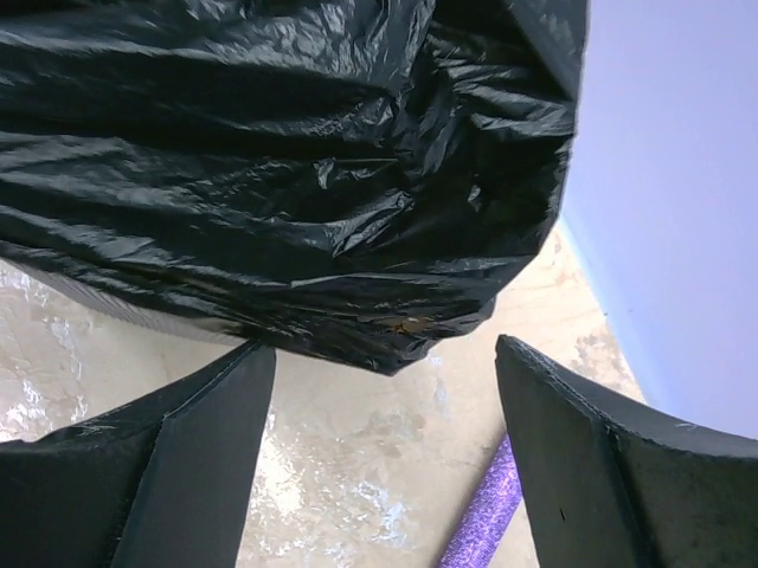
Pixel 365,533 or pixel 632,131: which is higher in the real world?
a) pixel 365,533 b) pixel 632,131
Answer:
b) pixel 632,131
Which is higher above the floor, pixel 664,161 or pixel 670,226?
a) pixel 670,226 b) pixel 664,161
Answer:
b) pixel 664,161
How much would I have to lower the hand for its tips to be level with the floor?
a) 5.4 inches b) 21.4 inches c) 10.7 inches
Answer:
c) 10.7 inches
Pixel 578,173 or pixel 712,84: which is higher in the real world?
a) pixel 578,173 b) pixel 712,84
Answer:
b) pixel 712,84
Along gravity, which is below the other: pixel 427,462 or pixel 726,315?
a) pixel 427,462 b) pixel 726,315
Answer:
a) pixel 427,462
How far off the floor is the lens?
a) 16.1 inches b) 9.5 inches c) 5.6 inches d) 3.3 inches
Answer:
a) 16.1 inches
